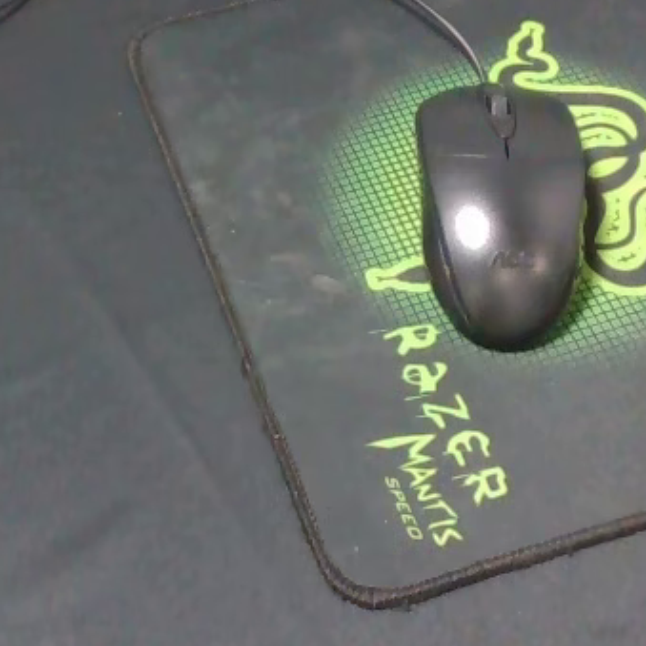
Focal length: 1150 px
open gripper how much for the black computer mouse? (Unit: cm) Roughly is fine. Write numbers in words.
five centimetres

